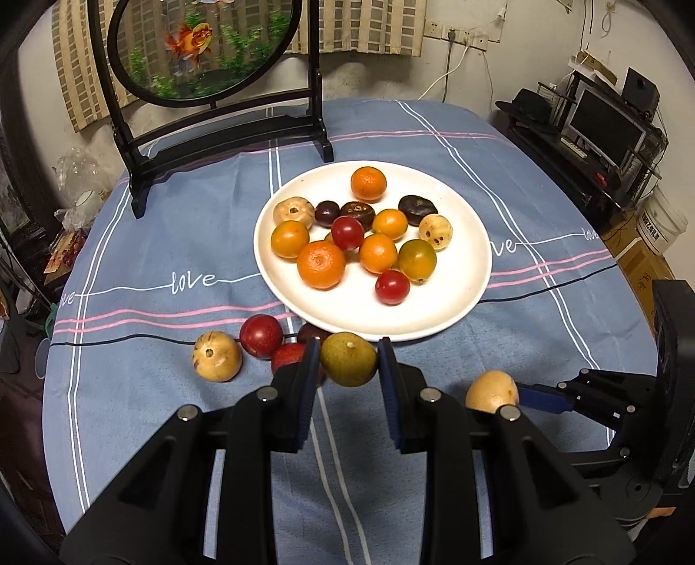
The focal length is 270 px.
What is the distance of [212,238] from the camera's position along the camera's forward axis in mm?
297

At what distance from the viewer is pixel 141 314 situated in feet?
0.76

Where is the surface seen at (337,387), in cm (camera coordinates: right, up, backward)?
(-0.8, -9.5, -21.2)

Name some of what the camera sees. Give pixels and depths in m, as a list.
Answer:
- black wooden stand (226,144): 0.383 m
- tan fruit (216,355): 0.196 m
- white plate (456,278): 0.264 m
- greenish-yellow fruit (349,359): 0.111 m

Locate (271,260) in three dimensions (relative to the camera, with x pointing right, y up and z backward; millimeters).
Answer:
(-74, 15, -254)

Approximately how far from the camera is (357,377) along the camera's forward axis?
0.369ft

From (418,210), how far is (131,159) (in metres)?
0.47

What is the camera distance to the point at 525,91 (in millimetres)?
785

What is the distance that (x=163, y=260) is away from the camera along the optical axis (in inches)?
10.95

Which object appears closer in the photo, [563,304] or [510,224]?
[563,304]

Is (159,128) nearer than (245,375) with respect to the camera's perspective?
No

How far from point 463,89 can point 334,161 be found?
40.59 inches

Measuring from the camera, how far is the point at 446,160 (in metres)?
0.40

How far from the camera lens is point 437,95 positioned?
0.94 m

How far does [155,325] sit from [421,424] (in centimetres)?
27.4

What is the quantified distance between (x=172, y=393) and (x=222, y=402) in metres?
0.05

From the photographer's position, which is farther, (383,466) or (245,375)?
(245,375)

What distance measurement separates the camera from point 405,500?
0.15m
